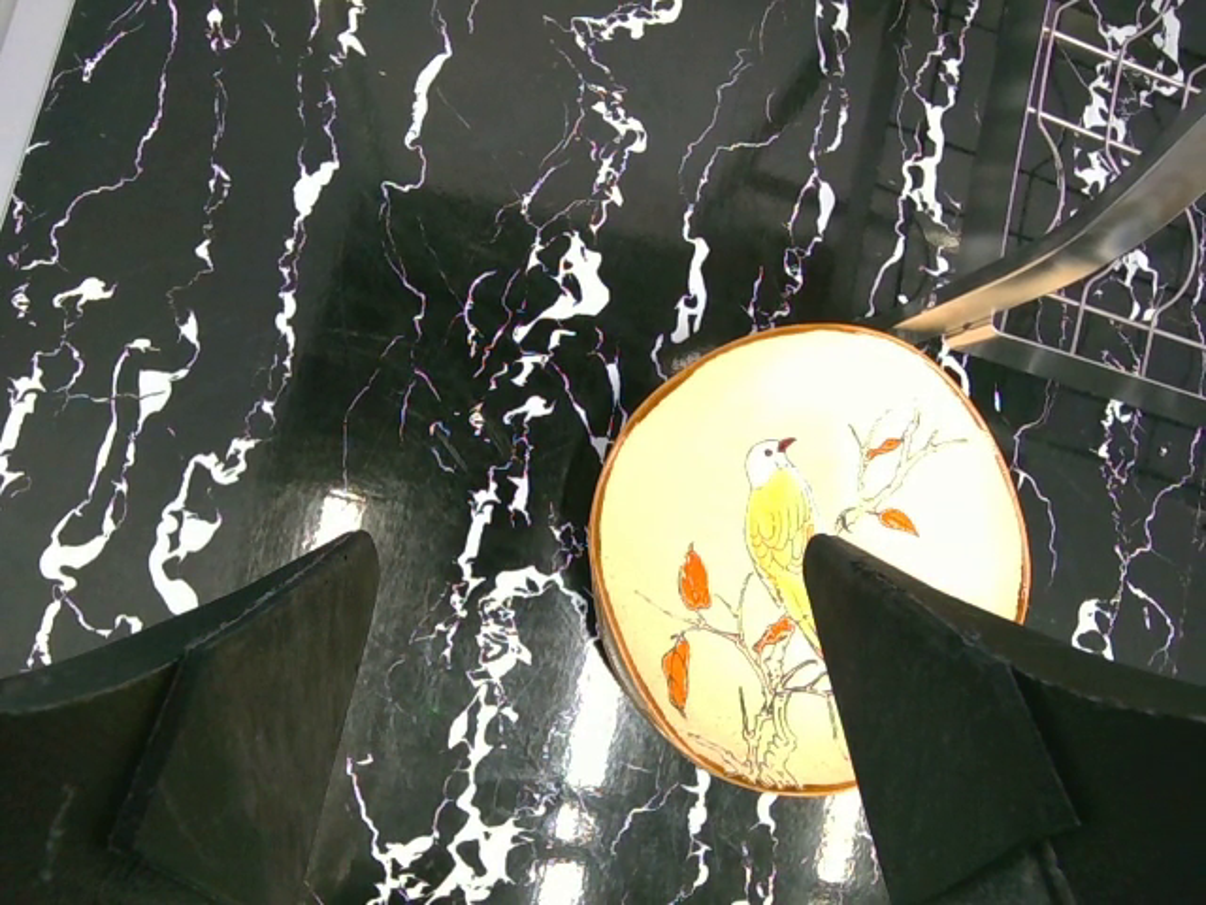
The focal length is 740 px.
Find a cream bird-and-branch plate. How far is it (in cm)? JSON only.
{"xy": [801, 432], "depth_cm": 33.0}
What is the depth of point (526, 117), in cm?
34.0
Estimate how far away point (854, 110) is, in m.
0.370
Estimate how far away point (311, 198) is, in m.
0.320
